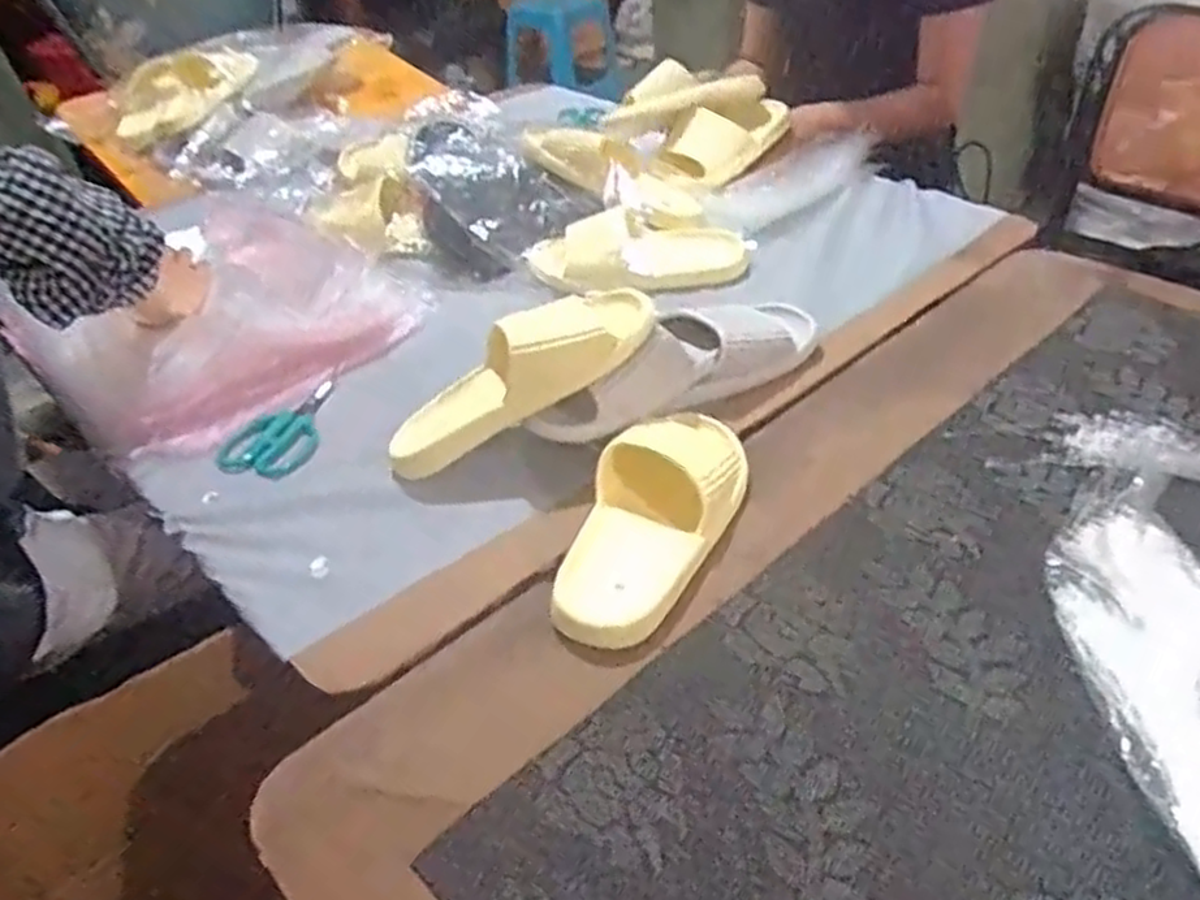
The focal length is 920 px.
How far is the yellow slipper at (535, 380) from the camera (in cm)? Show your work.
Edge pixels: (387, 452), (652, 300)
True size across the line of sight ≈ 25.5 cm
Size in the image = √((652 - 387)² + (452 - 300)²) = 305 px
Distance from the camera = focal length · true size / size in the image = 920 · 25.5 / 305 = 76.9 cm
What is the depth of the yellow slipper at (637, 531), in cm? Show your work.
Edge pixels: (695, 413), (606, 650)
True size across the line of sight ≈ 19.6 cm
Size in the image = √((695 - 606)² + (650 - 413)²) = 253 px
Distance from the camera = focal length · true size / size in the image = 920 · 19.6 / 253 = 71.3 cm
